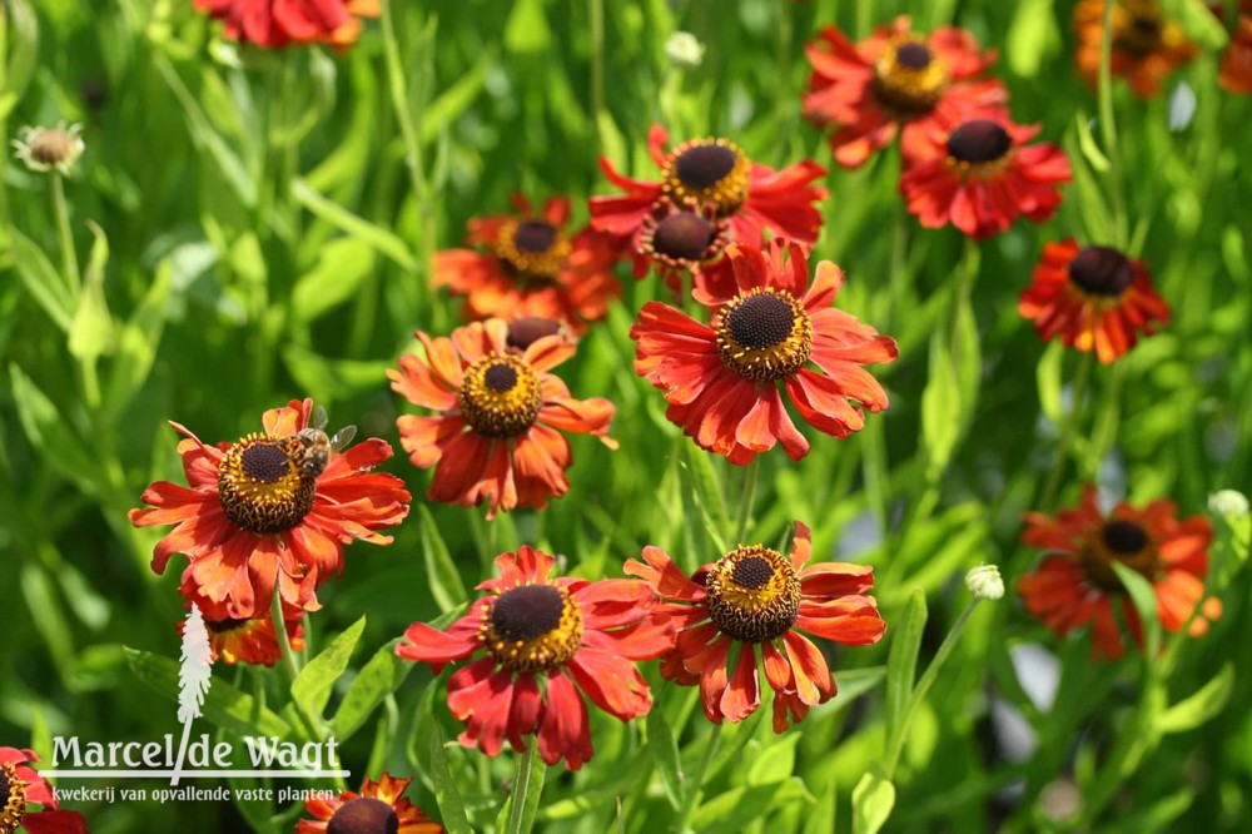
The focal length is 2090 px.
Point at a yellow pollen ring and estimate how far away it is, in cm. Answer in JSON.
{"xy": [535, 646], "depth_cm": 40.0}
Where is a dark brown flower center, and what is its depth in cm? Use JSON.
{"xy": [753, 594], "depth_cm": 41.3}
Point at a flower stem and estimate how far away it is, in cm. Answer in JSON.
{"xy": [927, 685], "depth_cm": 44.0}
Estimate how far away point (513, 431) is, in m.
0.461
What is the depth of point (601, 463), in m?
0.601
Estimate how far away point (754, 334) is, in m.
0.428
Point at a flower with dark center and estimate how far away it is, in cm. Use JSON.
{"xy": [268, 515], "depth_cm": 41.5}
